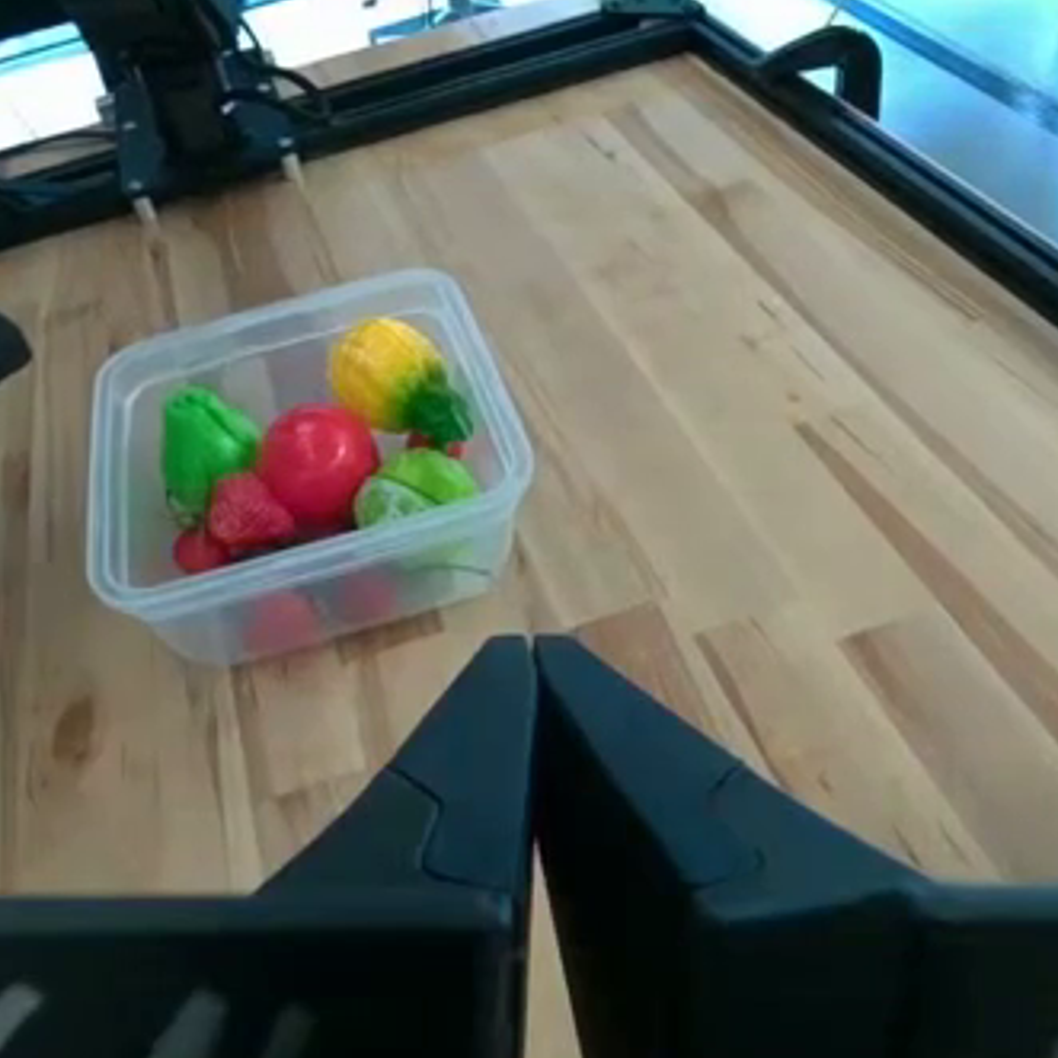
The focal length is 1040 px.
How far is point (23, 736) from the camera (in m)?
0.406
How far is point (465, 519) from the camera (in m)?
0.376
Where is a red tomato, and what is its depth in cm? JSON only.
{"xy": [318, 452], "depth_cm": 43.2}
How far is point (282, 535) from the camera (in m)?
0.435
